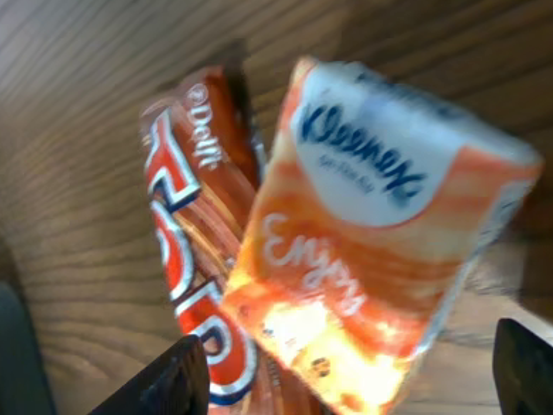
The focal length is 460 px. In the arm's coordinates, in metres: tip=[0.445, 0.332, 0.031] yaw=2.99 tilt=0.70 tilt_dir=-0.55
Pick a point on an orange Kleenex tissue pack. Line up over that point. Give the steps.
Orange Kleenex tissue pack: at (370, 259)
Where the gripper would land: (360, 353)
Error right in the image ≈ 0.004 m
Error up in the image ≈ 0.023 m
Image right, in the arm's axes = (cos(yaw), sin(yaw)) = (cos(2.99), sin(2.99)) = (-0.989, 0.151)
Image up, in the arm's axes = (-sin(yaw), cos(yaw)) = (-0.151, -0.989)
Move = error right · image right + error up · image up = 0.004 · (-0.989, 0.151) + 0.023 · (-0.151, -0.989) = (-0.007, -0.022) m
Goal = tip + move = (0.445, 0.332) + (-0.007, -0.022) = (0.438, 0.310) m
Distance to move = √((-0.007)² + (-0.022)²) = 0.023 m
Lined up already (within 0.02 m)? 0.023 ≥ 0.02, so no
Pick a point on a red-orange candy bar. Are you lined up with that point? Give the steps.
Red-orange candy bar: at (194, 254)
Where the gripper would land: (360, 353)
Error right in the image ≈ -0.060 m
Error up in the image ≈ 0.011 m
Image right, in the arm's axes = (cos(yaw), sin(yaw)) = (cos(2.99), sin(2.99)) = (-0.989, 0.151)
Image up, in the arm's axes = (-sin(yaw), cos(yaw)) = (-0.151, -0.989)
Move = error right · image right + error up · image up = -0.060 · (-0.989, 0.151) + 0.011 · (-0.151, -0.989) = (0.058, -0.020) m
Goal = tip + move = (0.445, 0.332) + (0.058, -0.020) = (0.503, 0.312) m
Distance to move = √(0.058² + (-0.020)²) = 0.061 m
Lined up (within 0.02 m)? 0.061 ≥ 0.02, so no
